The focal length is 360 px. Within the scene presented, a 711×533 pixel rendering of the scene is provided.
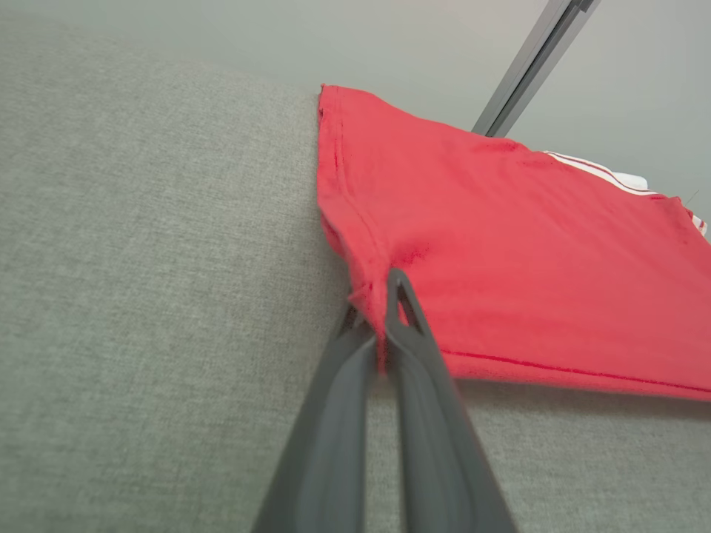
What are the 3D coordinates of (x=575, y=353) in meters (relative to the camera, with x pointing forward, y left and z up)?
(0.171, -0.109, -0.044)

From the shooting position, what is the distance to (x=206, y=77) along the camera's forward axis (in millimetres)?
266

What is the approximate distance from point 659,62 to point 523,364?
626 mm

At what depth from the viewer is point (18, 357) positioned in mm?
121

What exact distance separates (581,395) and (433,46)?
522mm

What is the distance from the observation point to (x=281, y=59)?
0.550m

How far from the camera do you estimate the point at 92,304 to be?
136mm

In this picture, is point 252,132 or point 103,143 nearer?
point 103,143

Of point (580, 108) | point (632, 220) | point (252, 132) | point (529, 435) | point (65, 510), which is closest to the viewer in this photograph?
point (65, 510)

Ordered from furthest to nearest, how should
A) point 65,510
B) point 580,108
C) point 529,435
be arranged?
point 580,108, point 529,435, point 65,510

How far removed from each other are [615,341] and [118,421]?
22.3 centimetres

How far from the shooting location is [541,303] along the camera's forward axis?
184mm

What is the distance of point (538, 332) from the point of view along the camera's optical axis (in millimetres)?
173

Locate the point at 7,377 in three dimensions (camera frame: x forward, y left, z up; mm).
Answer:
(117, 107, -34)

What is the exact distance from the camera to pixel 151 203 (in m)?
0.171

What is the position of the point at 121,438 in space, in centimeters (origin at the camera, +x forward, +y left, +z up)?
(11.5, 7.0, -5.2)

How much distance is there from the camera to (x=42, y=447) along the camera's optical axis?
0.109 metres

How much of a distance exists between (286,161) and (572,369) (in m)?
0.190

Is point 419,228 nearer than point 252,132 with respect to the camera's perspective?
Yes

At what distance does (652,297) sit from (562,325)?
8.9cm

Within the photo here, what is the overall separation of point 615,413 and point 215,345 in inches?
7.19

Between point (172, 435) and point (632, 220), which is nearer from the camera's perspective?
point (172, 435)

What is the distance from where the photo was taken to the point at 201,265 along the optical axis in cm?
15.7
